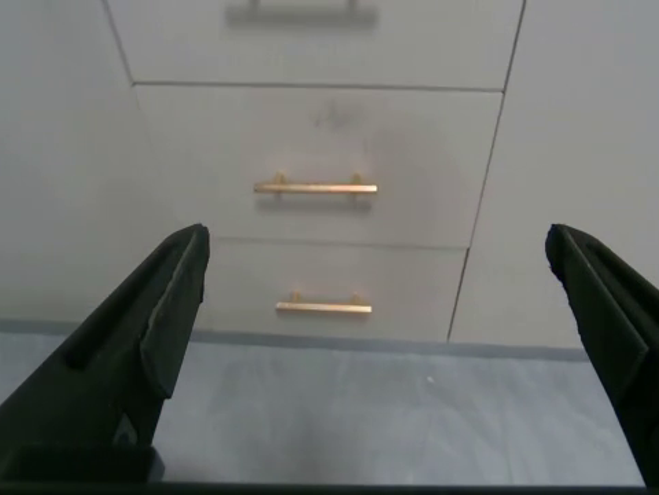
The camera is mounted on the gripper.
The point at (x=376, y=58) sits 47.0 cm from the camera.
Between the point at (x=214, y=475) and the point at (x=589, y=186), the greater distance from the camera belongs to the point at (x=214, y=475).
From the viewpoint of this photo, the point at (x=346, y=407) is 81.0 cm away.
